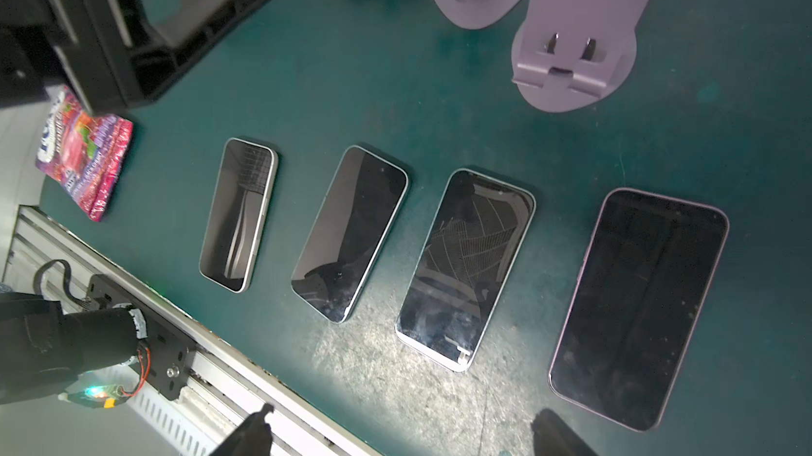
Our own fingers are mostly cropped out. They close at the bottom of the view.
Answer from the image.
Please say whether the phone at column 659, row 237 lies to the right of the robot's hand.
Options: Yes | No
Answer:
Yes
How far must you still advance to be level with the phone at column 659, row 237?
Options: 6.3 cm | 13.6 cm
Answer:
13.6 cm
